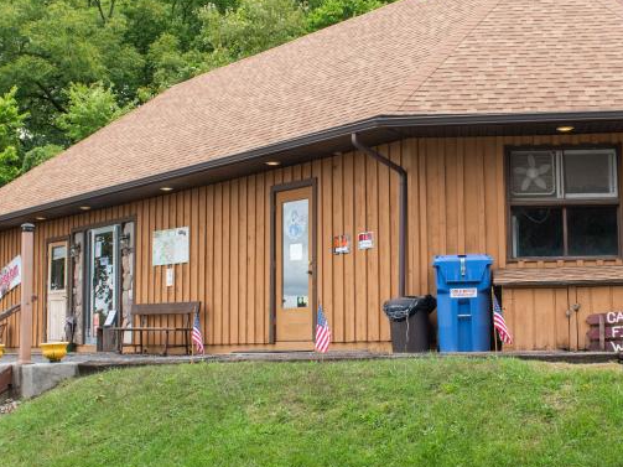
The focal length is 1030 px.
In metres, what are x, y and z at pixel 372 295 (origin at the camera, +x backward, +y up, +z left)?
(-12.79, -0.77, -0.76)

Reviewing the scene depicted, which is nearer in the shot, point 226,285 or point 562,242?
point 562,242

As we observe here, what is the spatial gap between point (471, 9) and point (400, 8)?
10.9 feet

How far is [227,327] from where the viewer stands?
15.2 m

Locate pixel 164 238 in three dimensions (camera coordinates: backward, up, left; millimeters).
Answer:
(-16673, -80, 2348)

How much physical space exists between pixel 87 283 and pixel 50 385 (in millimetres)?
6500

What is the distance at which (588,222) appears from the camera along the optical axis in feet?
39.7

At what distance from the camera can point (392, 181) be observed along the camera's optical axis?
12669mm

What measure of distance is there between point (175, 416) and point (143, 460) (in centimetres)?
78

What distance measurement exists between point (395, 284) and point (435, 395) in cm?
401

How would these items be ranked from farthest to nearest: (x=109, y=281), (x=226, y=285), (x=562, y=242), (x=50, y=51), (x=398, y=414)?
(x=50, y=51) → (x=109, y=281) → (x=226, y=285) → (x=562, y=242) → (x=398, y=414)

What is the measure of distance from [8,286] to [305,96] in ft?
19.3

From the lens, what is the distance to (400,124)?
11622mm

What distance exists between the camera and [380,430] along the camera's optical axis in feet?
26.7

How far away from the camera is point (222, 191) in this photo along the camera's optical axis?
1557 cm

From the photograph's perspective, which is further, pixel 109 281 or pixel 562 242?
pixel 109 281

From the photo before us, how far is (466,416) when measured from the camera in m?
7.99

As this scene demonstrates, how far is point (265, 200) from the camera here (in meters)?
14.7

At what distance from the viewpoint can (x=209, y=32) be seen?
108 feet

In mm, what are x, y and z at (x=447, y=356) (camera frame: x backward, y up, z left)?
(-9801, -1173, -1303)

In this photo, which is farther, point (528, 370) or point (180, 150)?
point (180, 150)

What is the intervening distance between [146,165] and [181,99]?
517 cm

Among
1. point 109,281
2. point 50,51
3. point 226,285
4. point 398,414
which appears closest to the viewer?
point 398,414
